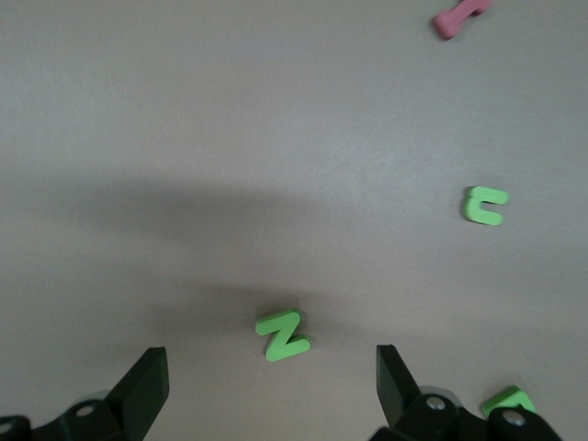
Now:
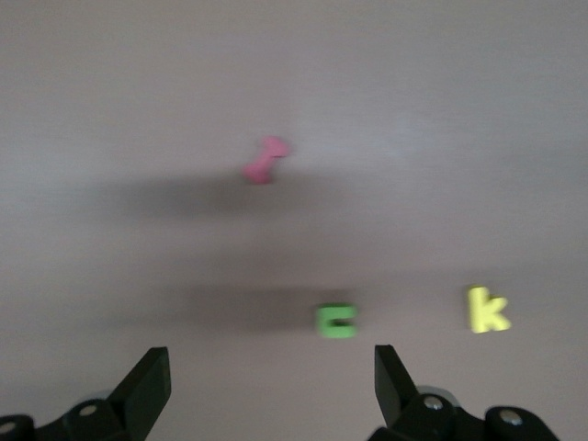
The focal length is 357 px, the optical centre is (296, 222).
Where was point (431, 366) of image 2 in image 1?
[564, 277]
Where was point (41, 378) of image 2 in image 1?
[139, 200]
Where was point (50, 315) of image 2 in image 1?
[171, 129]
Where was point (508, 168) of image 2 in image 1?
out of view
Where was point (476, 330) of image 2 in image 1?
out of view
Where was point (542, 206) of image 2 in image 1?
out of view
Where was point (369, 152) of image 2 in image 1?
[566, 34]
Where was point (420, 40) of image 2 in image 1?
out of view
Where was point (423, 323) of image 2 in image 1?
[568, 230]
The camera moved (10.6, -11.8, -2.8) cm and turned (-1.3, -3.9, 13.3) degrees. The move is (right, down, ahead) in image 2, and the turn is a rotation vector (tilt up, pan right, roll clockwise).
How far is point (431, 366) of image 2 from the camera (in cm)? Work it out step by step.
Same point in image 1: (564, 277)
Lens distortion: small
Without the rotation = (564, 277) rotated by (1.3, 3.9, -13.3) degrees = (609, 202)
Disparity in x = 609 - 431 = 178 px
Pixels from centre = 609 - 296 = 313 px
Depth = (focal length × move right - pixels from centre × move ahead) / disparity = (357 × 10.6 - 313 × (-2.8)) / 178 = (3784.2 - (-876.4)) / 178 = 4660.6 / 178 = 26.2 cm
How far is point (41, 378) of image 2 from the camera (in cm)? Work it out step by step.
Same point in image 1: (139, 200)
Lens distortion: small
Without the rotation = (139, 200) rotated by (1.3, 3.9, -13.3) degrees = (165, 226)
Disparity in y = 226 - 378 = -152 px
Pixels from centre = 226 - 222 = 4 px
Depth = (focal length × move down - pixels from centre × move ahead) / disparity = (357 × (-11.8) - 4 × (-2.8)) / (-152) = (-4212.6 - (-11.2)) / (-152) = -4201.4 / (-152) = 27.6 cm
